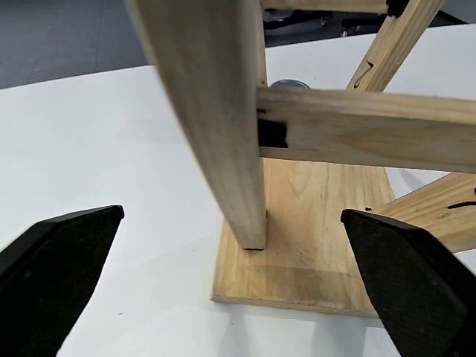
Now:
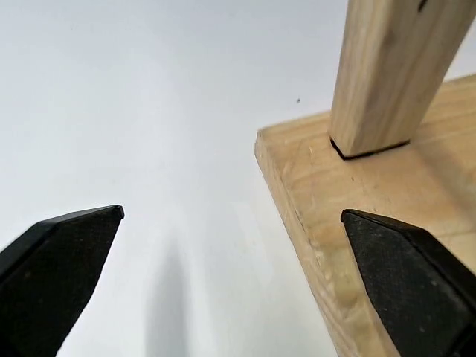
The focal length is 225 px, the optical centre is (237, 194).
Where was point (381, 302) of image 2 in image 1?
on the gripper
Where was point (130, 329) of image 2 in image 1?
out of view
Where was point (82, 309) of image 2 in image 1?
on the gripper
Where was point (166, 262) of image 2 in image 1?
out of view
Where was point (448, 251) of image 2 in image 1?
on the gripper
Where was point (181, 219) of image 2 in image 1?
out of view
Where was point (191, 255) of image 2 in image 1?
out of view
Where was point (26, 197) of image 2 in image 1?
out of view
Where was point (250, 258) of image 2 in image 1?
out of view
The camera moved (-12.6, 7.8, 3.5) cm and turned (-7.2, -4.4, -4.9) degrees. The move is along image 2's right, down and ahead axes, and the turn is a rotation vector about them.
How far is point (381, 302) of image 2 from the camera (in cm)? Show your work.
In image 1: it moves with the camera, so can't triangulate
Depth by eye ≈ 7.3 cm
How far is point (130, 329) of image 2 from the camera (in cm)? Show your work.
In image 1: out of view, so can't triangulate
Depth by eye ≈ 11.3 cm
